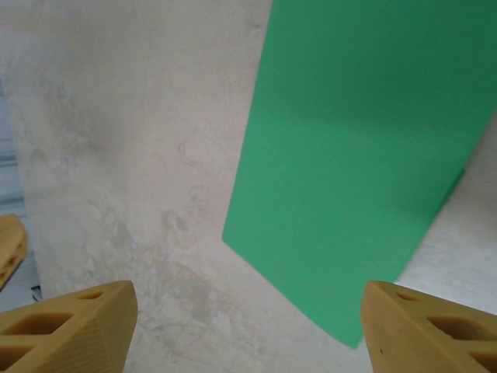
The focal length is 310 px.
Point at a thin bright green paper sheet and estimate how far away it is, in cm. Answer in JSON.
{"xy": [375, 96], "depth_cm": 12.4}
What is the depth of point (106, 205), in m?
0.303
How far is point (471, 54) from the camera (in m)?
0.102
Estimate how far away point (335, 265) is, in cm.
15.0
